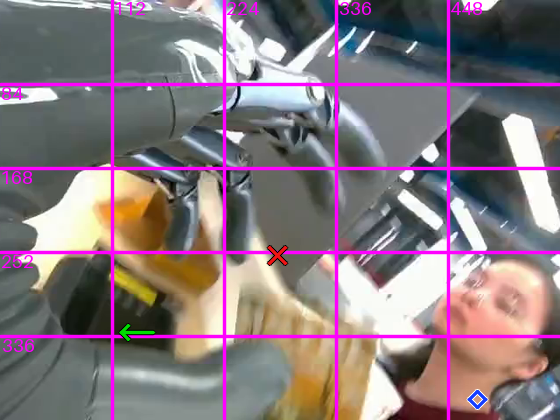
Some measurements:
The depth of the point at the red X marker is 42.6 cm.
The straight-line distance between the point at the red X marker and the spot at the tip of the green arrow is 22.3 cm.
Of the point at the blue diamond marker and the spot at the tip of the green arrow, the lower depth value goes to the spot at the tip of the green arrow.
